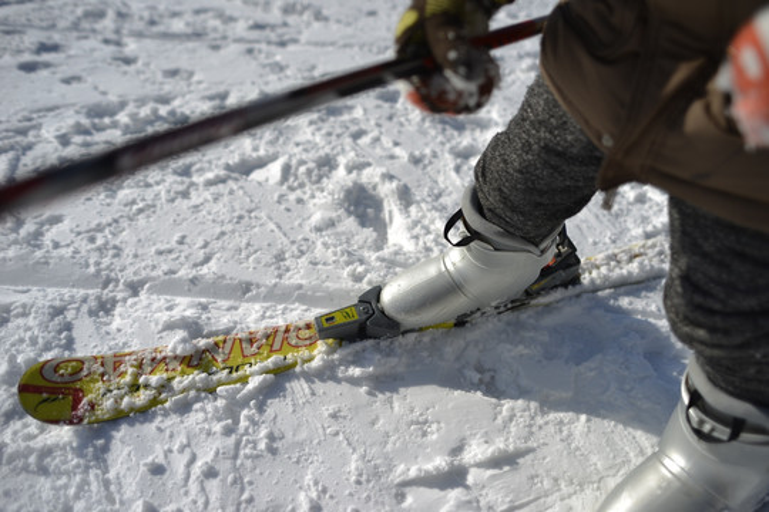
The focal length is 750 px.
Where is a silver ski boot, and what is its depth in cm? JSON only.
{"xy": [459, 279], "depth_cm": 99.8}
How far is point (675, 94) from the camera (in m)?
0.637
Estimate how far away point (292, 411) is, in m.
0.997
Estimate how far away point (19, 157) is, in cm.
138.9
